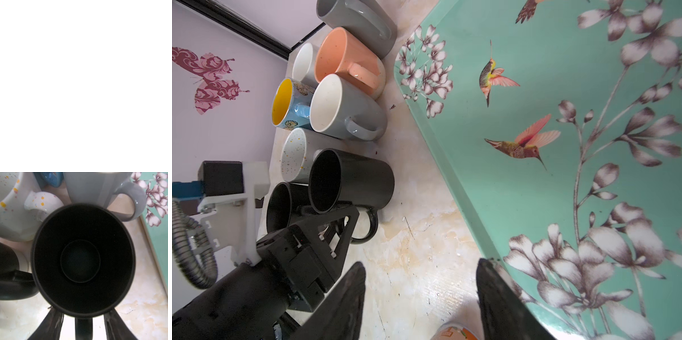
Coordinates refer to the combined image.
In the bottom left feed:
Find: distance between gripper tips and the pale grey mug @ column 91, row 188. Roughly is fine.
4 inches.

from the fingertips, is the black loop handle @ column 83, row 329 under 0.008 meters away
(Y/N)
N.

